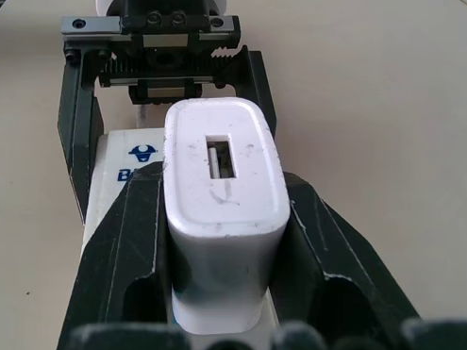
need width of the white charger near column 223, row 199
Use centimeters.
2.2cm
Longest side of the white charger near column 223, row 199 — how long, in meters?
0.055m
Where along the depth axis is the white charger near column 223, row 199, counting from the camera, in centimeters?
6.9cm
